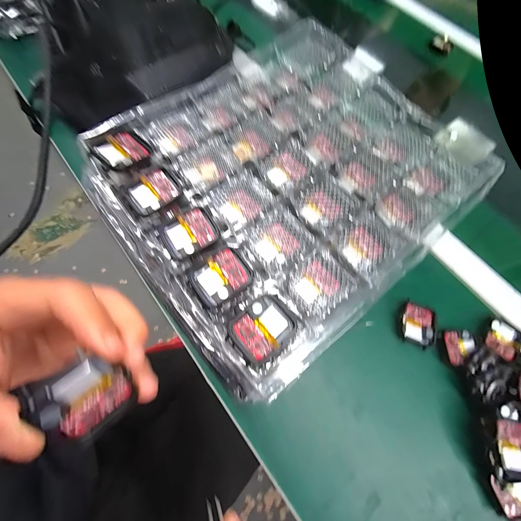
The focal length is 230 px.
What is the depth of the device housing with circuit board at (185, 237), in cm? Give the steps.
Edges: (165, 246), (211, 221)
Physical span: about 4.3 cm
Span in the image = sqrt((211 - 165)^2 + (246 - 221)^2) = 52 px
Depth = focal length * physical span / span in the image = 230 * 4.3 / 52 = 19.0 cm
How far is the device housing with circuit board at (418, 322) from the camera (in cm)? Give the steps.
Edges: (416, 304), (416, 345)
Physical span: about 4.5 cm
Span in the image = 345 - 304 = 41 px
Depth = focal length * physical span / span in the image = 230 * 4.5 / 41 = 25.2 cm
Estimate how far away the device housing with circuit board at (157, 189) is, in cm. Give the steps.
Edges: (130, 206), (172, 178)
Physical span: about 4.3 cm
Span in the image = sqrt((172 - 130)^2 + (206 - 178)^2) = 50 px
Depth = focal length * physical span / span in the image = 230 * 4.3 / 50 = 19.8 cm
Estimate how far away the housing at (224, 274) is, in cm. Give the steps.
Edges: (197, 294), (242, 261)
Physical span: about 4.3 cm
Span in the image = sqrt((242 - 197)^2 + (294 - 261)^2) = 56 px
Depth = focal length * physical span / span in the image = 230 * 4.3 / 56 = 17.7 cm
